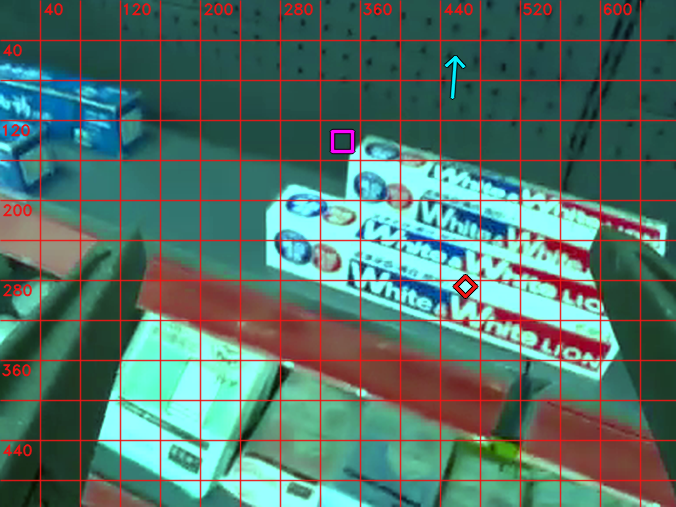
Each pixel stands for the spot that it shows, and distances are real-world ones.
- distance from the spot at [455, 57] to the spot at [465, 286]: 30.2 centimetres.
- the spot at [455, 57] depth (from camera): 55.4 centimetres.
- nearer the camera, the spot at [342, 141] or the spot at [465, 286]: The spot at [465, 286].
